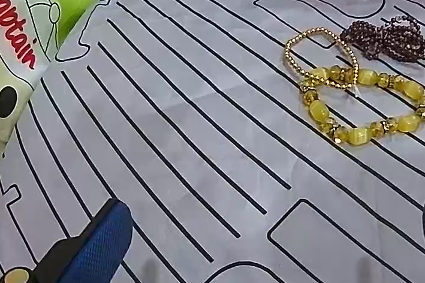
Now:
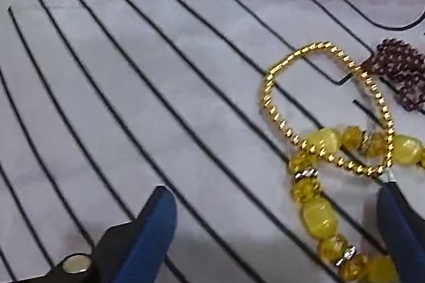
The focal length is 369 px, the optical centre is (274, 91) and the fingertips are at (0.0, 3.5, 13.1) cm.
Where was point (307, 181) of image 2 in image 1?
[310, 92]
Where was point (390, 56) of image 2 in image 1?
[356, 30]
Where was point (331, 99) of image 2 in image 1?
[322, 56]
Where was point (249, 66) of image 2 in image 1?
[275, 43]
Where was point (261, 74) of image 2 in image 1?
[282, 46]
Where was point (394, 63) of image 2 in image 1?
[358, 33]
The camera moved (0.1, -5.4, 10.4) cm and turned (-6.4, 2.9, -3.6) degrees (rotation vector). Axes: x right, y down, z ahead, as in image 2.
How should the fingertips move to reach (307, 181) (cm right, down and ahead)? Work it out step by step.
Match in image 1: (310, 92)
Lens distortion: small
Corrected for the turn = (310, 92) rotated by (6.4, -2.9, 3.6) degrees = (293, 52)
Disparity in y = 52 − 181 = -129 px
Pixels from centre = 52 − 91 = -39 px
Depth = (focal length × move down − pixels from centre × move ahead) ÷ disparity = (369 × (-5.4) − (-39) × 10.4) ÷ (-129) = (-1992.6 − (-405.6)) ÷ (-129) = -1587 ÷ (-129) = 12.3 cm
Right of the camera = (x − centre x) × depth ÷ focal length = (307 − 274) × 12.3 ÷ 369 = 1.1 cm
Down from the camera = (y − centre y) × depth ÷ focal length = (181 − 91) × 12.3 ÷ 369 = 3.0 cm
From the fingertips = (right, down, depth) − fingertips = (1.1, 3.0, 12.3) − (0.0, 3.5, 13.1) = (1.1, -0.5, -0.8) cm
Between the fingers? yes
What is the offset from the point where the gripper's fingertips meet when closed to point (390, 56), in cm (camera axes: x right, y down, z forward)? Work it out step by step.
Match in image 1: (356, 30)
Lens distortion: small
Corrected for the turn = (356, 30) rotated by (6.4, -2.9, 3.6) degrees = (343, -8)
Disparity in y = -8 − 56 = -64 px
Pixels from centre = -8 − 91 = -99 px
Depth = (focal length × move down − pixels from centre × move ahead) ÷ disparity = (369 × (-5.4) − (-99) × 10.4) ÷ (-64) = (-1992.6 − (-1029.6)) ÷ (-64) = -963 ÷ (-64) = 15.0 cm
Right of the camera ≈ 4.9 cm
Down from the camera ≈ -1.5 cm
From the fingertips = (right, down, depth) − fingertips = (4.9, -1.5, 15.0) − (0.0, 3.5, 13.1) = (4.9, -5.0, 1.9) cm
Between the fingers? no
